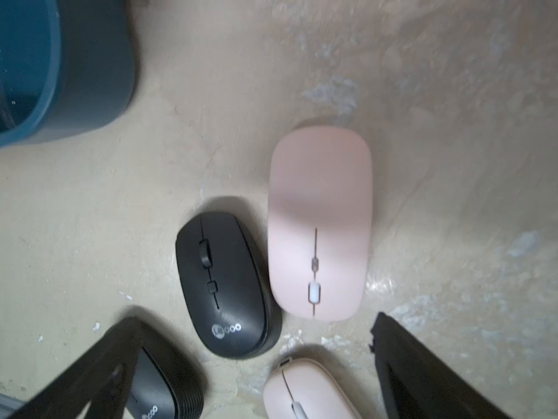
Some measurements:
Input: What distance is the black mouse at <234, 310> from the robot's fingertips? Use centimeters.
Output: around 6.7 cm
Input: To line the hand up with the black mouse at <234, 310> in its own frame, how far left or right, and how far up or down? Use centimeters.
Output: left 1.5 cm; down 4.4 cm
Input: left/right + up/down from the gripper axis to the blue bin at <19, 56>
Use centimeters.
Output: left 19.1 cm; up 9.1 cm
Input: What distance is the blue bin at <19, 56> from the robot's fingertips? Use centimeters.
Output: around 26.6 cm
